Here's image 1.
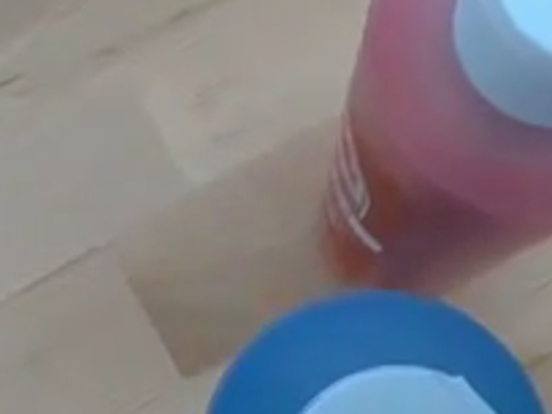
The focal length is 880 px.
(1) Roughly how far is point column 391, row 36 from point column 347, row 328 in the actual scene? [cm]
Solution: 4.3 cm
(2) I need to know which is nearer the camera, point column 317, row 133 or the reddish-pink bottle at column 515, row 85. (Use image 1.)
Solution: the reddish-pink bottle at column 515, row 85
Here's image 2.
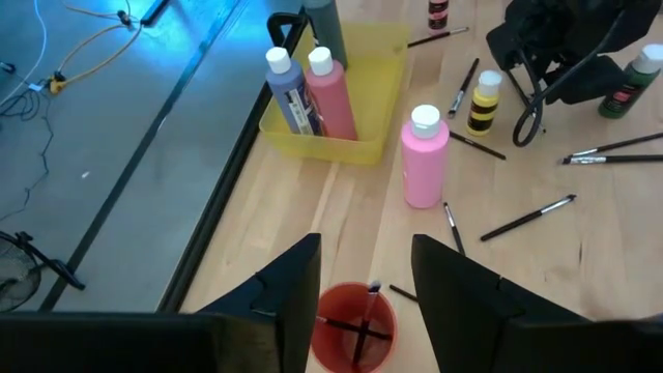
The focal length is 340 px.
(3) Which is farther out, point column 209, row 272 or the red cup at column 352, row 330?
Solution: point column 209, row 272
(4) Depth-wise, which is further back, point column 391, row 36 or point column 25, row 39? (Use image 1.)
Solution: point column 25, row 39
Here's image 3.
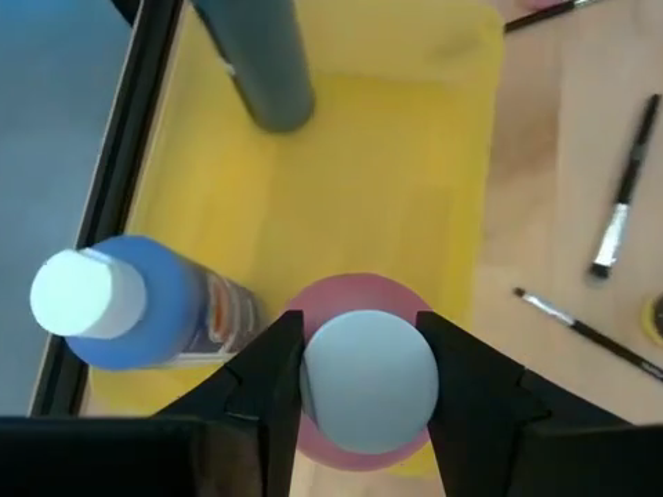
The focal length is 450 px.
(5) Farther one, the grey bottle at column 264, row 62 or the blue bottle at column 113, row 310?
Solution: the grey bottle
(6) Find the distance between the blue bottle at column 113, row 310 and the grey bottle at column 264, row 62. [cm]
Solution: 16.4 cm
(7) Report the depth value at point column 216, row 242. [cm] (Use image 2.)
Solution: 49.2 cm
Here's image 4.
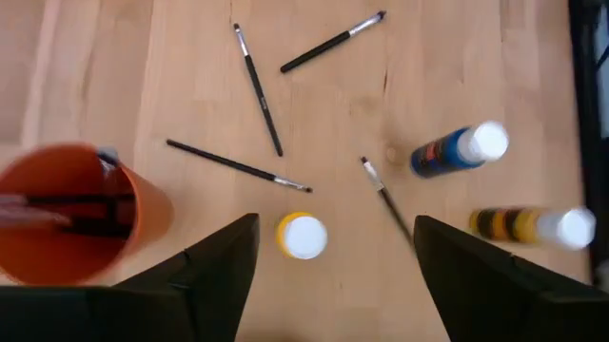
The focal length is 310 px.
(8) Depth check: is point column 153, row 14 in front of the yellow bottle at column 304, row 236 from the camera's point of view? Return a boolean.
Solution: false
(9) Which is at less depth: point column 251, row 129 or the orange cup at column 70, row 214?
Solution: the orange cup at column 70, row 214
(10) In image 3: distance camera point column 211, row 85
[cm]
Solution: 33.5 cm
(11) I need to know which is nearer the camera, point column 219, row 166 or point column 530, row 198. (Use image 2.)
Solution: point column 530, row 198
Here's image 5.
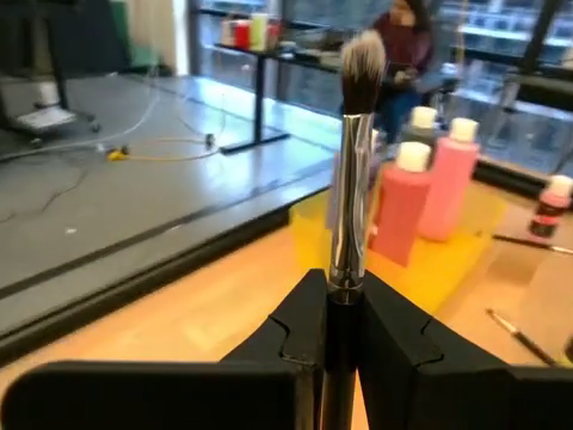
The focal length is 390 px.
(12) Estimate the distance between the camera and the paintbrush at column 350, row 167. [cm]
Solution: 8.2 cm
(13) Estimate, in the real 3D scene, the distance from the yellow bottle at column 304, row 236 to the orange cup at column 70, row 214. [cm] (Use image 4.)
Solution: 15.4 cm
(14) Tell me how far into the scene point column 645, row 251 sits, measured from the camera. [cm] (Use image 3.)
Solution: 28.0 cm
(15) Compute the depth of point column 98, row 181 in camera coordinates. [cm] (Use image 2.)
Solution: 180.5 cm
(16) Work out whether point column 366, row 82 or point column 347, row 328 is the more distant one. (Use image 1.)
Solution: point column 366, row 82
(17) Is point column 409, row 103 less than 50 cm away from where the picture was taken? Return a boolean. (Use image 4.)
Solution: true
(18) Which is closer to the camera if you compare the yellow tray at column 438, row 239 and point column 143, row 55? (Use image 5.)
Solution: the yellow tray at column 438, row 239
